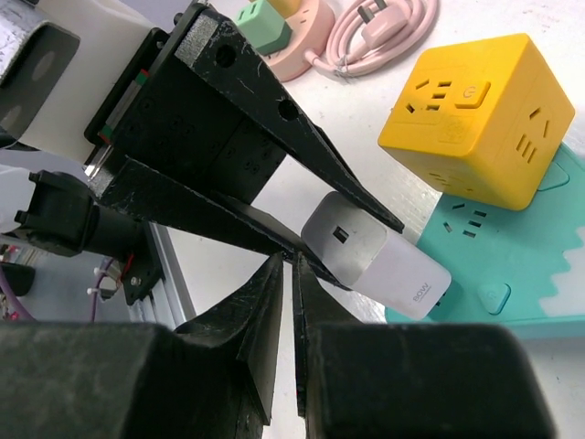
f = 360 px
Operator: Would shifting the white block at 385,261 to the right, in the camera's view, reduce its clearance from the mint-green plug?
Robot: no
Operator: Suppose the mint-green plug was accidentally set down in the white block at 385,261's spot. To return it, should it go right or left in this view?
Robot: left
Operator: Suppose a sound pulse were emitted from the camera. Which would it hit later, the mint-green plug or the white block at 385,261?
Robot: the mint-green plug
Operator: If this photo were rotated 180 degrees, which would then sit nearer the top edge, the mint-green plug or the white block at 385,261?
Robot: the white block
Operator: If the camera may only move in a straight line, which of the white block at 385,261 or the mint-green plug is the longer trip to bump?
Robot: the mint-green plug
